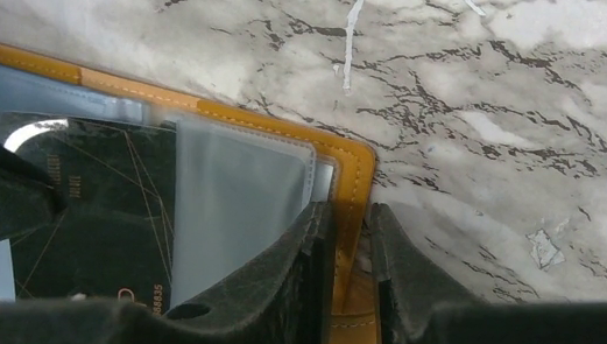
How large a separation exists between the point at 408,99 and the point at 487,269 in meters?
0.055

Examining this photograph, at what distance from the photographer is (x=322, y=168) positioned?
0.495 feet

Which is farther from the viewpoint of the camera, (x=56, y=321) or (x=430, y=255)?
(x=430, y=255)

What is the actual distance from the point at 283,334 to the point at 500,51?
92mm

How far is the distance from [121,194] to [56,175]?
0.074 ft

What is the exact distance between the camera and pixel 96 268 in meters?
0.183

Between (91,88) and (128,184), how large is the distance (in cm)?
3.3

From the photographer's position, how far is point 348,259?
0.508 ft

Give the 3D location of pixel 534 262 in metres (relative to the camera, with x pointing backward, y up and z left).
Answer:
(-0.137, -0.026, -0.066)

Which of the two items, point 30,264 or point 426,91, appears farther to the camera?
point 30,264

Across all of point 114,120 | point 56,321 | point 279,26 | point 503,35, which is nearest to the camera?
point 56,321

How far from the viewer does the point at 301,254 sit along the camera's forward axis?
0.103 metres

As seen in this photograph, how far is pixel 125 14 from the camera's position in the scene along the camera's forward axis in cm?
16.4

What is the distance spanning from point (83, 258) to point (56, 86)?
58mm

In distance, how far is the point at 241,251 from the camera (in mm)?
168

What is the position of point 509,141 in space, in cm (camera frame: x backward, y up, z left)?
(-13.1, 0.8, -5.6)

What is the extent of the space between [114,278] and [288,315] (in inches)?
4.82

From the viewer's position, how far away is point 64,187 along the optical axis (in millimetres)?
177

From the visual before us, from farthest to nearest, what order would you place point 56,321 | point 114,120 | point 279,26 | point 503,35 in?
point 114,120 > point 279,26 > point 503,35 > point 56,321

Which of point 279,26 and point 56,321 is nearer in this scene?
point 56,321

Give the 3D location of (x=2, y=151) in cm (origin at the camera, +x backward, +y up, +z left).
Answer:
(-17.1, 0.7, 9.4)

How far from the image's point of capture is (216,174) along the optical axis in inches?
6.45

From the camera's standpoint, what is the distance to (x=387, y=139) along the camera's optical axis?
0.471ft
